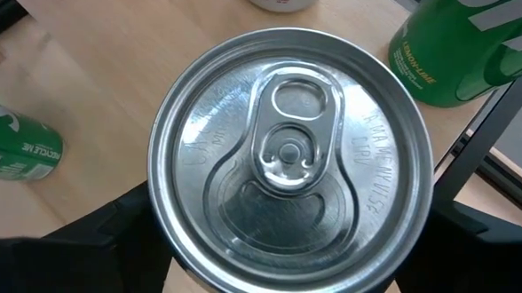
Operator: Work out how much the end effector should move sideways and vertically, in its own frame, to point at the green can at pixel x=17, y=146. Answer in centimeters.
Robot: left by 21.7, then down by 4.5
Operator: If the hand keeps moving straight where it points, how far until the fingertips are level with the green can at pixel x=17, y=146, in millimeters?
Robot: 132
